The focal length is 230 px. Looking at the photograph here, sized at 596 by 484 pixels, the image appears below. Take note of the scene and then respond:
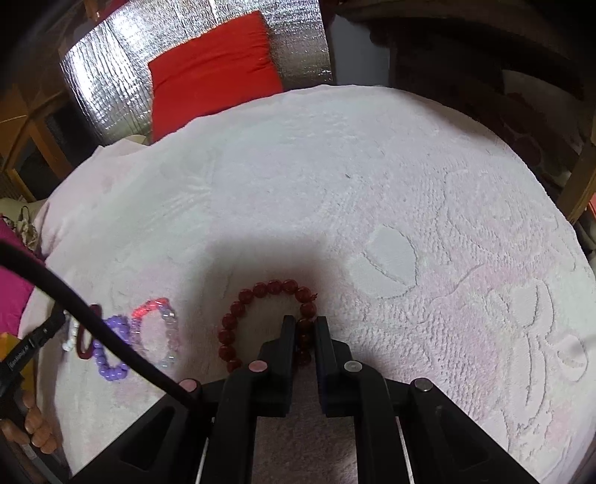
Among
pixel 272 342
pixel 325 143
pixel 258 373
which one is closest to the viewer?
pixel 258 373

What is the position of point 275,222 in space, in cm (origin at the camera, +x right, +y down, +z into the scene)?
(-1.9, -3.0, 16.6)

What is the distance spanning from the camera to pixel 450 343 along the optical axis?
100 millimetres

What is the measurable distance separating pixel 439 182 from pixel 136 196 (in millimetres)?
364

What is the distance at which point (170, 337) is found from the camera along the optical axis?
128mm

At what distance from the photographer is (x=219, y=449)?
0.132 ft

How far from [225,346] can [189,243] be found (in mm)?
93

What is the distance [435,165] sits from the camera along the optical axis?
0.176m

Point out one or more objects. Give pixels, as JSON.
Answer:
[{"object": "black cable", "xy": [93, 320]}, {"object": "pink-and-clear bracelet", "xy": [164, 328]}, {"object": "dark red bead bracelet", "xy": [238, 309]}, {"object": "purple bracelet", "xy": [112, 365]}]

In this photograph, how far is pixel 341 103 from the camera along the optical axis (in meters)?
0.284

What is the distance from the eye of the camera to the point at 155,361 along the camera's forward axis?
4.70 inches

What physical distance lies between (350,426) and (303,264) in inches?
3.86

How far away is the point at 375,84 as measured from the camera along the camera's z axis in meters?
0.646

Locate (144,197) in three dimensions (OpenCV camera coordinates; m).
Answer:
(-0.204, -0.085, 0.240)

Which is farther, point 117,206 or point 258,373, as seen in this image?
point 117,206

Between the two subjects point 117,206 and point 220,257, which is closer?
point 220,257

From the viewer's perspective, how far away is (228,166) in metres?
0.225

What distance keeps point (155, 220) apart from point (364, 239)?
200mm
